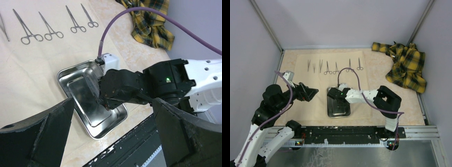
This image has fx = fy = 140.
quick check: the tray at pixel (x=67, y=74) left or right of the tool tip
left
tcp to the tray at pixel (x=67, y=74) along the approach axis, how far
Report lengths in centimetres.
23.7
